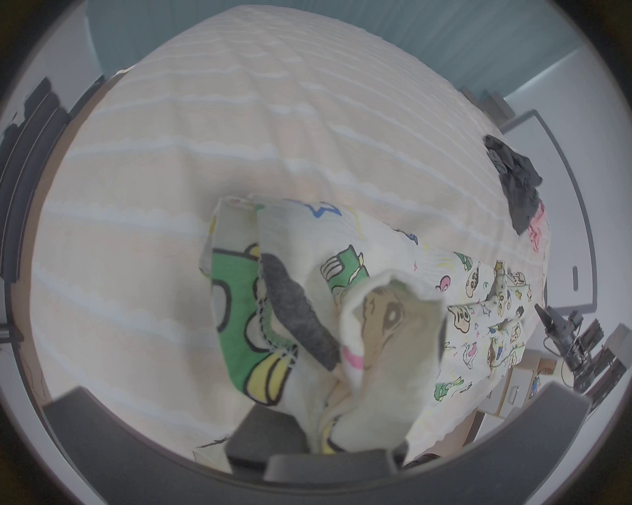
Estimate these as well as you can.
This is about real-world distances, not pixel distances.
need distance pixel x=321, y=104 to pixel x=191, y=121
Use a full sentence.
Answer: The distance separating pixel x=321, y=104 and pixel x=191, y=121 is roughly 0.149 meters.
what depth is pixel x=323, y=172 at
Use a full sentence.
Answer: From the look of it, pixel x=323, y=172 is 0.146 meters from the camera.
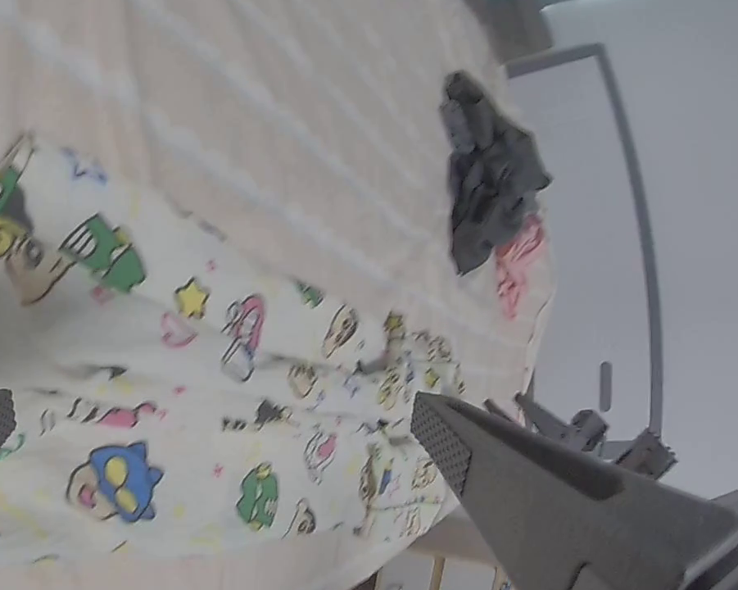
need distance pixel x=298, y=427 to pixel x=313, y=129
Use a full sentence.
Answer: The distance separating pixel x=298, y=427 and pixel x=313, y=129 is roughly 0.250 meters.
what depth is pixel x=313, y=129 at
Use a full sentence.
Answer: From the look of it, pixel x=313, y=129 is 0.364 meters from the camera.
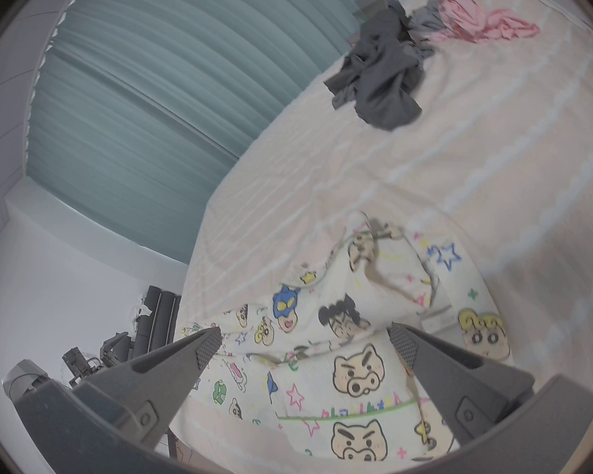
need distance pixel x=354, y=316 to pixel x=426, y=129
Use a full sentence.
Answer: The distance separating pixel x=354, y=316 and pixel x=426, y=129 is roughly 0.259 meters.
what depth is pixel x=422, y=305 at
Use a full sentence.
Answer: From the look of it, pixel x=422, y=305 is 0.124 meters from the camera.
